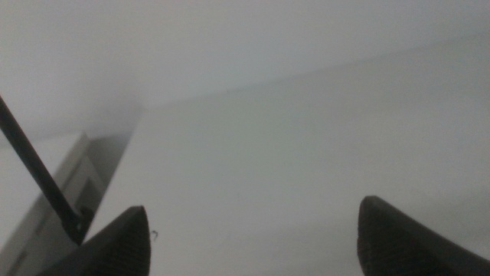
<question>How much space is there between your fingertips and the dark pole at <17, 139> in millimetres? Number only.</question>
<answer>374</answer>
